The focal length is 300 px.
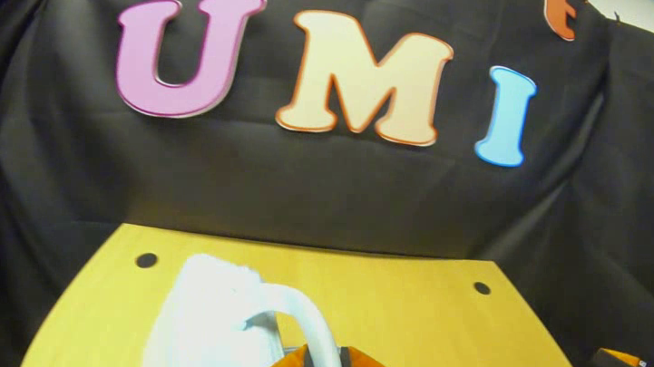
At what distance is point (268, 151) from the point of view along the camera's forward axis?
581 millimetres

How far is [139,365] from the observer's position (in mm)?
282

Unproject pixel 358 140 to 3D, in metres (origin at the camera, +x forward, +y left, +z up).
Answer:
(0.587, -0.064, 0.100)

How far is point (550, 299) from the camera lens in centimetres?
63.8

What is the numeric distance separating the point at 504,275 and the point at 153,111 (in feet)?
3.428

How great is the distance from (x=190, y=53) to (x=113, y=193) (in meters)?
0.420

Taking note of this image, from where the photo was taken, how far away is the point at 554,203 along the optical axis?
0.680m

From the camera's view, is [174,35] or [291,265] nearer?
[174,35]

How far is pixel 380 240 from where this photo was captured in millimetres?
707

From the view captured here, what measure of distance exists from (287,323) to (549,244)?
2.564ft

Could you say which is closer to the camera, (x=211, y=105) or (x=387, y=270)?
(x=211, y=105)

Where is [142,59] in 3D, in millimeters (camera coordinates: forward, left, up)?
(451, 364, 304)

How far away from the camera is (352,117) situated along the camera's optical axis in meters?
0.563

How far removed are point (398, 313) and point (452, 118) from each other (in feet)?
1.603

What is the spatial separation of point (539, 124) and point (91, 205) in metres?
1.201

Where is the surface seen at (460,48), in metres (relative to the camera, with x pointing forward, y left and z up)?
(0.519, -0.279, 0.345)

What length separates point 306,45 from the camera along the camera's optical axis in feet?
1.622

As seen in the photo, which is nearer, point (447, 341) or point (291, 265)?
point (447, 341)

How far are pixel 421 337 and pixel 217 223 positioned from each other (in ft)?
1.752

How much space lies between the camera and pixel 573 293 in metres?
0.596

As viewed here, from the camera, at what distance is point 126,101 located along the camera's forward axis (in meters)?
0.485
